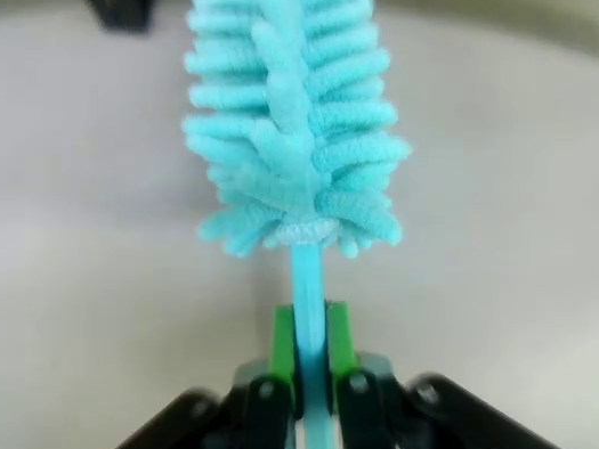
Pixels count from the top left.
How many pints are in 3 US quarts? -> 6 pints
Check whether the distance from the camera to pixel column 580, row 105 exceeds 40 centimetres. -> No
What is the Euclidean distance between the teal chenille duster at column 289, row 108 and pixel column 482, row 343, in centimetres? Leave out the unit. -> 20.3
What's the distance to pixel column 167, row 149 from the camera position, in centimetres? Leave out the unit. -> 20.0
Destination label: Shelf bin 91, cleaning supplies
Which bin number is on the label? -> Bin 91
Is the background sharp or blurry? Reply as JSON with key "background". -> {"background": "blurry"}
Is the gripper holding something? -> Yes, it is.
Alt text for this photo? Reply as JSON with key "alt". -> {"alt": "A robot gripper holding a teal duster by its handle above a pale surface"}
